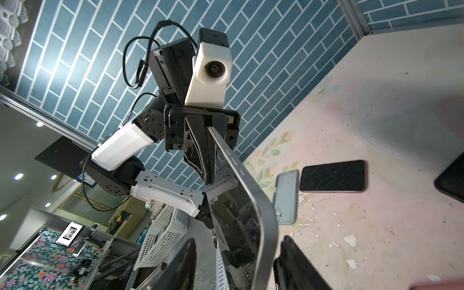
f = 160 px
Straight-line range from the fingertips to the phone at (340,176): thirty-seven centimetres.
